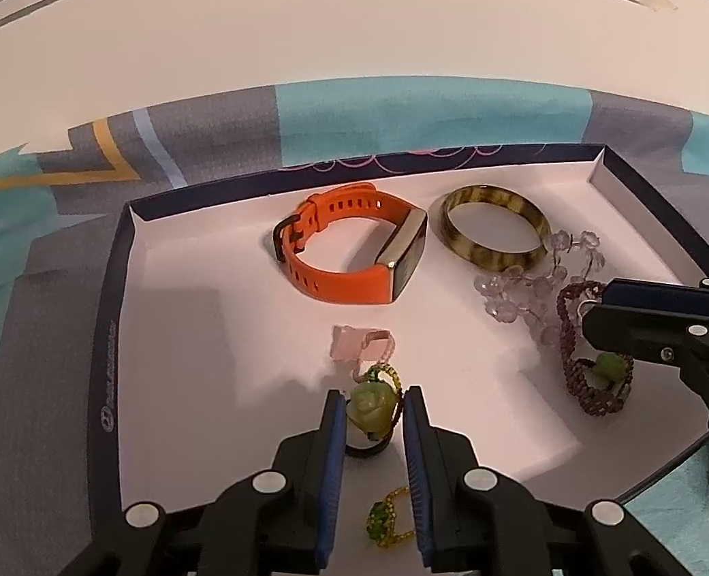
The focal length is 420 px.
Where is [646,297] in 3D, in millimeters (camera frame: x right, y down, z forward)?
(117, 4, 140)

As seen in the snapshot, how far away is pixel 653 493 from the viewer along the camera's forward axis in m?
0.119

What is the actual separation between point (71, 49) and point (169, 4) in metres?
0.071

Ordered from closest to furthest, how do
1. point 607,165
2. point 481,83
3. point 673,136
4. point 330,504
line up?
point 330,504 → point 607,165 → point 481,83 → point 673,136

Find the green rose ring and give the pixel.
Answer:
[370,409]

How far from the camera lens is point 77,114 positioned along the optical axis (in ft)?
0.721

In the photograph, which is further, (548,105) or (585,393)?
(548,105)

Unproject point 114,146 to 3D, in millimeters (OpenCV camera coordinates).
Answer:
(-154, -91, 227)

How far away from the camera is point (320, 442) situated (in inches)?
3.71

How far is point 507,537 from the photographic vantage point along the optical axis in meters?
0.060

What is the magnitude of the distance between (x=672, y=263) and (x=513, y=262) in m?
0.117

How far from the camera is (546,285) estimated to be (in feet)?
0.598

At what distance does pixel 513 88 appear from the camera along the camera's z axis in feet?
0.901

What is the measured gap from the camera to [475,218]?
222 mm

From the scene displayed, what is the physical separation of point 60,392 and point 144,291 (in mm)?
63

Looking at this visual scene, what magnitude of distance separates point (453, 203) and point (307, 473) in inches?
6.93

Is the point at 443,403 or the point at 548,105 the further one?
the point at 548,105

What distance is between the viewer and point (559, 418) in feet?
0.471
